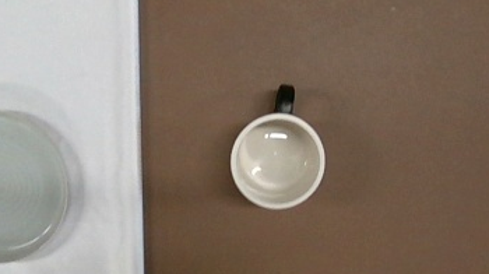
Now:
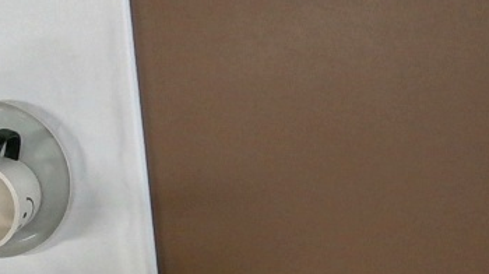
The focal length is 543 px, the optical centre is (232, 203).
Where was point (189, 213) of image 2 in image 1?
[179, 232]
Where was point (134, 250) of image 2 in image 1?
[123, 265]
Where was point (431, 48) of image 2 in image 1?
[425, 91]
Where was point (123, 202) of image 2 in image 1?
[116, 217]
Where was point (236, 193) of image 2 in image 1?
[226, 217]
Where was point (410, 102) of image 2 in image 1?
[401, 142]
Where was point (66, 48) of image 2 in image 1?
[72, 64]
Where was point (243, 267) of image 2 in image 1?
out of view
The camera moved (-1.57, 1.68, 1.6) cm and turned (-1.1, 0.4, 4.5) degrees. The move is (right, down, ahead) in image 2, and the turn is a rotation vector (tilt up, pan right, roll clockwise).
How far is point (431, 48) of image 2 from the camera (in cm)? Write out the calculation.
Match in image 1: (425, 91)
Lens distortion: small
Corrected for the turn = (425, 91) rotated by (1.1, -0.4, -4.5) degrees = (412, 66)
Parallax in x = 412 - 431 = -19 px
Pixels from centre = 412 - 232 = 180 px
Depth = (focal length * move right - pixels from centre * move ahead) / parallax = (543 * (-1.57) - 180 * 1.6) / (-19) = (-852.51 - 288) / (-19) = -1140.51 / (-19) = 60.0 cm
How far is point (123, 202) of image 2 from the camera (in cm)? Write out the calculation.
Match in image 1: (116, 217)
Lens distortion: small
Corrected for the turn = (116, 217) rotated by (1.1, -0.4, -4.5) degrees = (113, 216)
Parallax in y = 216 - 202 = 14 px
Pixels from centre = 216 - 203 = 13 px
Depth = (focal length * move down - pixels from centre * move ahead) / parallax = (543 * 1.68 - 13 * 1.6) / 14 = (912.24 - 20.8) / 14 = 891.44 / 14 = 63.7 cm
